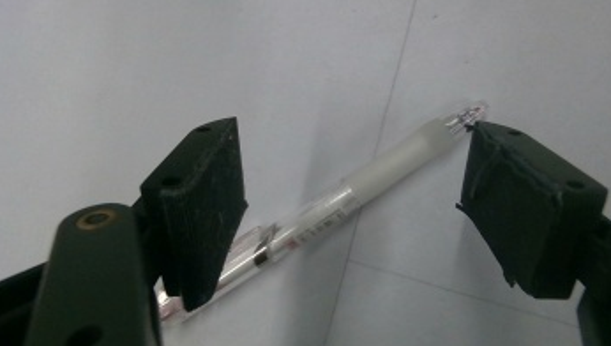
pixel (440, 0) depth from viewpoint: 13.9 cm
which farther pixel (233, 288) vs pixel (23, 4): pixel (23, 4)
estimated 3D distance, pixel (23, 4) to pixel (272, 285): 16.6 cm
